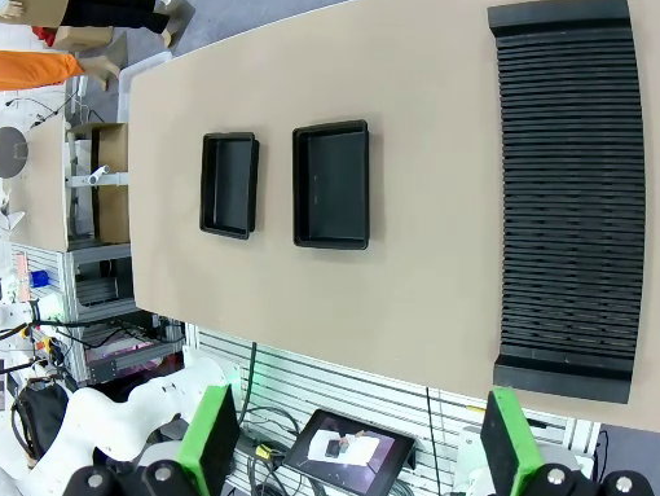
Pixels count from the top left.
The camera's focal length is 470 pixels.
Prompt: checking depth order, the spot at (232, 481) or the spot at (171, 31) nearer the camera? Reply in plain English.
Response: the spot at (232, 481)

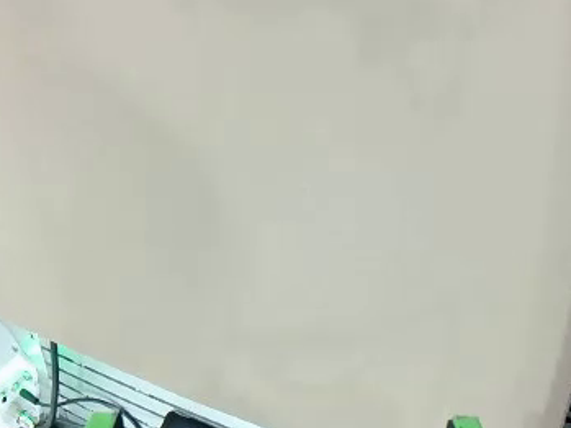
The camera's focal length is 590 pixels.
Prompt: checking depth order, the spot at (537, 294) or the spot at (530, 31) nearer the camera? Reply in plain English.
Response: the spot at (530, 31)

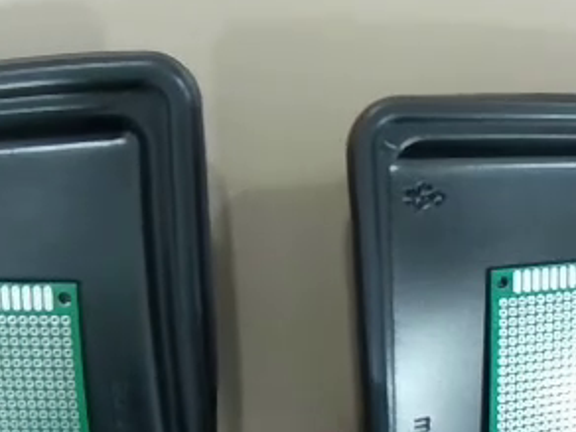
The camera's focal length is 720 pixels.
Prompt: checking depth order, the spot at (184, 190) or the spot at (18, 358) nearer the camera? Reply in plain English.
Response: the spot at (184, 190)

